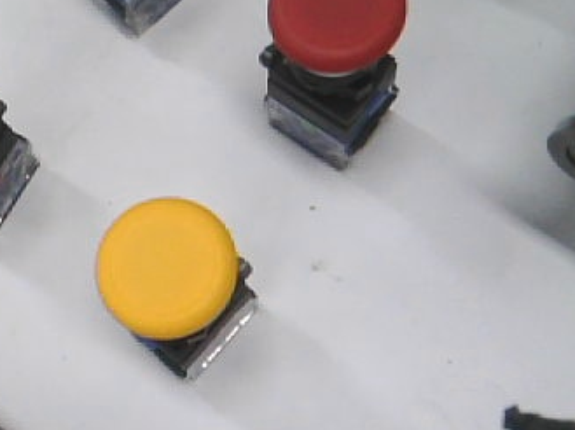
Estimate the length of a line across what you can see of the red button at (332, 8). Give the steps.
Actual span ≈ 3.7 cm
Opposite edges: (270, 8), (406, 8)
Span in pixels = 406 - 270 = 136 px
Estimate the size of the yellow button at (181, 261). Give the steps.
Actual span ≈ 3.7 cm
Opposite edges: (101, 296), (232, 240)
Span in pixels = √((232 - 101)² + (296 - 240)²) = 142 px
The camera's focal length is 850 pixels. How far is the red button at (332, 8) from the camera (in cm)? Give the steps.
Depth = focal length × actual span / span in pixels = 850 × 3.7 / 136 = 23.1 cm
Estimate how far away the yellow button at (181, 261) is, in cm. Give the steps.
Depth = focal length × actual span / span in pixels = 850 × 3.7 / 142 = 22.1 cm
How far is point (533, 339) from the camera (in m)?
0.281
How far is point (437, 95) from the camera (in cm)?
30.6
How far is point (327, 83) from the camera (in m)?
0.253
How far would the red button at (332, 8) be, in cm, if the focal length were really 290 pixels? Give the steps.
Depth = focal length × actual span / span in pixels = 290 × 3.7 / 136 = 7.9 cm
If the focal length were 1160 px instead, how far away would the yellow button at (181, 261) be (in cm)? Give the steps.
Depth = focal length × actual span / span in pixels = 1160 × 3.7 / 142 = 30.2 cm
